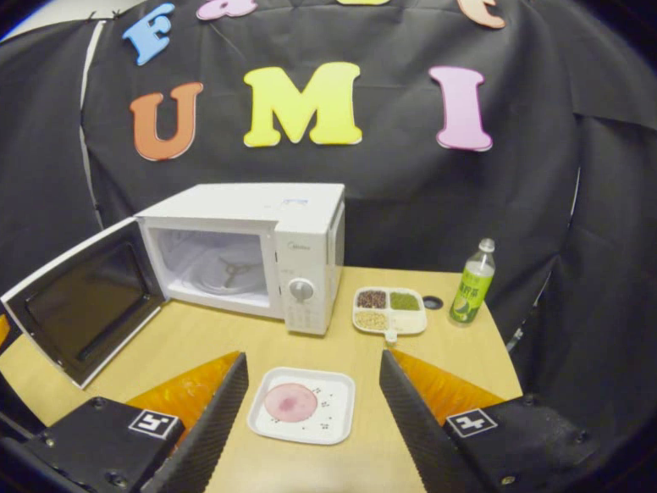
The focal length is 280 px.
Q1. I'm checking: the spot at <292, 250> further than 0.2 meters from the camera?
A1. Yes

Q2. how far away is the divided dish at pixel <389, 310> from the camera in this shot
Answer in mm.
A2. Approximately 570 millimeters

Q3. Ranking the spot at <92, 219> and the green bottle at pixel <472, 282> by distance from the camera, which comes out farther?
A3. The spot at <92, 219>

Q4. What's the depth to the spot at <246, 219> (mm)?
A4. Approximately 440 millimeters

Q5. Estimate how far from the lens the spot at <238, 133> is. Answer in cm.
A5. Approximately 75.9 centimeters

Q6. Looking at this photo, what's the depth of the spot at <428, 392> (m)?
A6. Approximately 0.098 meters

